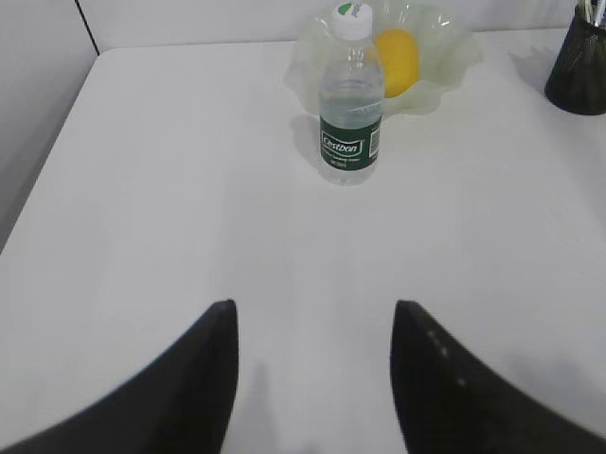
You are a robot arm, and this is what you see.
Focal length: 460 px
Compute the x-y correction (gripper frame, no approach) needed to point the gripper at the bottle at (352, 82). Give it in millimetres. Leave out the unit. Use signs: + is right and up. (38, 32)
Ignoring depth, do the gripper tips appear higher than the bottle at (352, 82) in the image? no
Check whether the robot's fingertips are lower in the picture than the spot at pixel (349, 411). no
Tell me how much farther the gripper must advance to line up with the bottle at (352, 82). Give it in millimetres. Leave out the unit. 305
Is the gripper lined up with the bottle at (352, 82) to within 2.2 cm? no
